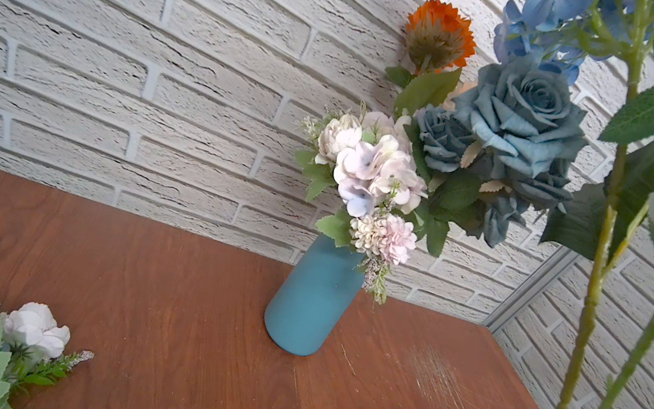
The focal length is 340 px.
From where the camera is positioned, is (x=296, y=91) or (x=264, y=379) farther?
(x=296, y=91)

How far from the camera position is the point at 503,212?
328 millimetres

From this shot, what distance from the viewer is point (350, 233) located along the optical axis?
1.087 ft

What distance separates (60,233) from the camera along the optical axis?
44.0cm

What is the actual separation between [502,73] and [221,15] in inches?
13.94

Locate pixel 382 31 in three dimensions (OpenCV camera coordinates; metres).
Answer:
(0.077, -0.221, 0.508)

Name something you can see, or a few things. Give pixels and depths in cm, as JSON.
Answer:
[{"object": "orange daisy", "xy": [439, 35], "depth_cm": 44.5}, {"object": "blue vase", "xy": [311, 299], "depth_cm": 43.6}]

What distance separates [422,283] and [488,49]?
46.1cm

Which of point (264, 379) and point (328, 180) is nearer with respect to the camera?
point (328, 180)

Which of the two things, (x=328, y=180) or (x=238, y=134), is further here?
(x=238, y=134)

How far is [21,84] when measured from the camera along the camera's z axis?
1.492ft

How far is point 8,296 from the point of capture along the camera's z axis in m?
0.35

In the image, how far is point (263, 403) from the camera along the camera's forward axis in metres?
0.40

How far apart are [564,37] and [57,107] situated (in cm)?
57.6

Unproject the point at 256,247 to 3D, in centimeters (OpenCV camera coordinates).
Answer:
(-13.4, 8.0, 64.4)

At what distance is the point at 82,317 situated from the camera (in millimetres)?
368

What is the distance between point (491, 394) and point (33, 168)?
86.9 centimetres

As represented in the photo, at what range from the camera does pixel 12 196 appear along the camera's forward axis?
0.45m
